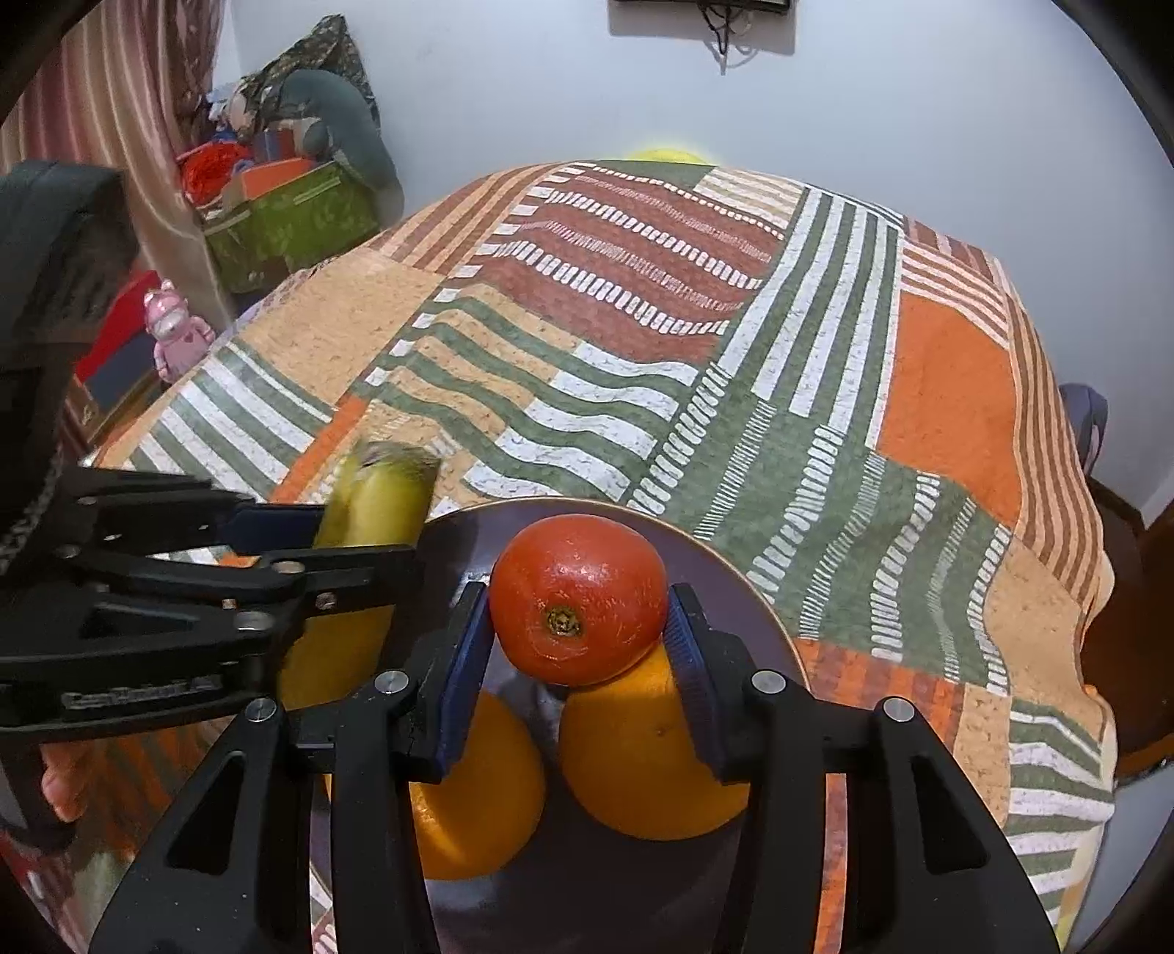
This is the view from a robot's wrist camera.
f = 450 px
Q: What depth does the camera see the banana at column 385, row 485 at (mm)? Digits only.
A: 136
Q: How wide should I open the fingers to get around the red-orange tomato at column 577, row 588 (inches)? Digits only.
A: 1.7
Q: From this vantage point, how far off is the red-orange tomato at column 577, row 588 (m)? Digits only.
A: 0.097
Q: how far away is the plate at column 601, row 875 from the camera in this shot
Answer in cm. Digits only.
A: 10.7
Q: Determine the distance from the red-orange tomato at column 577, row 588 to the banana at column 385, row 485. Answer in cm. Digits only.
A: 7.6
